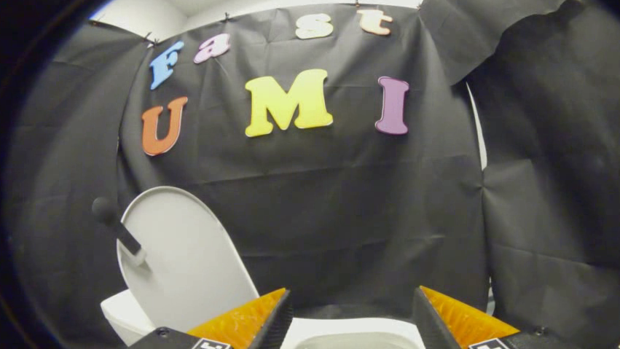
1. Give the depth of point (292,248) relative to the camera. In m, please.
1.051 metres
2. Tell me the distance from the viewpoint to point (296,108). In m, please.
1.036 metres
3. Please give distance of point (293,183) from point (296,108). In m, please.
0.390 metres
4. At what distance from the camera does point (438,243) appear (m)?
0.932 metres
5. Report the depth value at point (430,188). In m, please.
0.958 metres
6. Q: distance between point (406,296) and point (262,169) (m)?
1.007 metres
